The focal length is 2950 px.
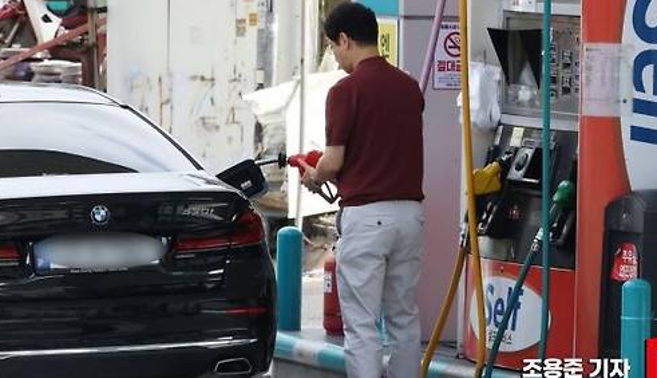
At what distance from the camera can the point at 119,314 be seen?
10995 mm

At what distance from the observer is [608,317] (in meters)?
11.8

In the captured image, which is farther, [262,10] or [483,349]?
[262,10]

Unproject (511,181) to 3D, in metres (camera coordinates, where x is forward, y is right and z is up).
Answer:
(13.03, 0.81, 0.03)

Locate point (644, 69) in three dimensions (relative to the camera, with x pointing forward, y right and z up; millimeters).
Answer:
(11805, 1263, 479)

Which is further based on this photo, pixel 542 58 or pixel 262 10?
pixel 262 10

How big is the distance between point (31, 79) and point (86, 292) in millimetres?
22102

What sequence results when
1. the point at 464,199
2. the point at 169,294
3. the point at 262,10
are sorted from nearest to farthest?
the point at 169,294, the point at 464,199, the point at 262,10

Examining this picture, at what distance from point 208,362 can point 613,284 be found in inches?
67.0

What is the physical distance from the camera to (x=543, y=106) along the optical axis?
11891mm

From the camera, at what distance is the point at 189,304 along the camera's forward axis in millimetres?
11243

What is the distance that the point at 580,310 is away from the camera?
12.0 m

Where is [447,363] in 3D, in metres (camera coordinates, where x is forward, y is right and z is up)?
(13.31, 0.54, -0.79)

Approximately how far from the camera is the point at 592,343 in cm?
1196

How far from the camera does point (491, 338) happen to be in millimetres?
13083

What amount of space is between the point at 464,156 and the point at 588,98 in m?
0.97

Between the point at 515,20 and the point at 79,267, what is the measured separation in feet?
11.0

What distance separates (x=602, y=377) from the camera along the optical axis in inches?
461

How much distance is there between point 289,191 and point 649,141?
39.7 ft

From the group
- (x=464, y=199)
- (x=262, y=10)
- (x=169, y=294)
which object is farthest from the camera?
(x=262, y=10)

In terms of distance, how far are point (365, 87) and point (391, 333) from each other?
1131 mm

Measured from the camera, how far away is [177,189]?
451 inches

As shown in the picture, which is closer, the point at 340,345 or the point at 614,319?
the point at 614,319
